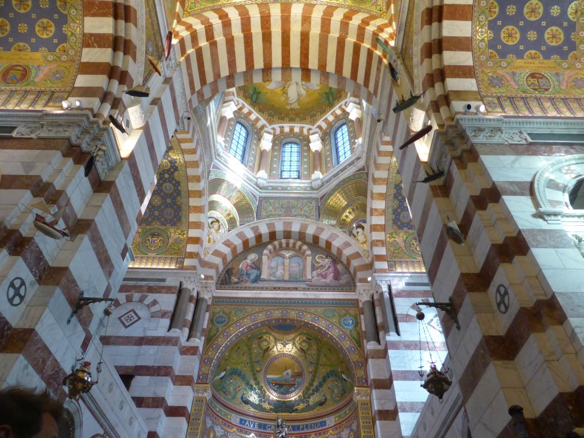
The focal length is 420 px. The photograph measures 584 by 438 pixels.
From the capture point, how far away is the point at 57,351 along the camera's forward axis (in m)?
4.83

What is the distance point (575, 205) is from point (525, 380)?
98.3 inches

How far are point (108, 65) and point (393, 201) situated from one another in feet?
28.1

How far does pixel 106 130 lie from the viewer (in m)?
6.00

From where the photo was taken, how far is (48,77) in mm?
6723

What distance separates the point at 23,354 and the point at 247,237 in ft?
31.1

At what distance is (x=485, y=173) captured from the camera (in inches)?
216

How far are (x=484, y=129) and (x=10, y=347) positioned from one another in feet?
20.9

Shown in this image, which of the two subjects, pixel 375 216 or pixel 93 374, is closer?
pixel 93 374

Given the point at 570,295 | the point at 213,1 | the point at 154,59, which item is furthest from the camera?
the point at 213,1

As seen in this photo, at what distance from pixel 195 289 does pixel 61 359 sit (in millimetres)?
6761

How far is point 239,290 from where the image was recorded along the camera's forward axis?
500 inches

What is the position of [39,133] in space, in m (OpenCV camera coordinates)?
(-3.47, -1.18, 5.84)

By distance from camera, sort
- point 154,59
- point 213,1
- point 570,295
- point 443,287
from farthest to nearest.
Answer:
point 213,1 > point 154,59 > point 443,287 > point 570,295

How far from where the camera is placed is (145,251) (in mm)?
12070

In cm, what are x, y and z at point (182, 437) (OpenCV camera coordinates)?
(-239, 475, 923)

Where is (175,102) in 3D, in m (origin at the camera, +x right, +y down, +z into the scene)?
(-2.23, -2.23, 8.11)

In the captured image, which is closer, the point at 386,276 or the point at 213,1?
the point at 213,1

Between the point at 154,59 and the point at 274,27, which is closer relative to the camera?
the point at 154,59

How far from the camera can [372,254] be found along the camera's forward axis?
12273mm

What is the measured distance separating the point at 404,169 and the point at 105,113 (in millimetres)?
4860

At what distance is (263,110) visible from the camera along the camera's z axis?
17.5 m

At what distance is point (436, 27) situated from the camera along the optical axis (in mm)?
6980
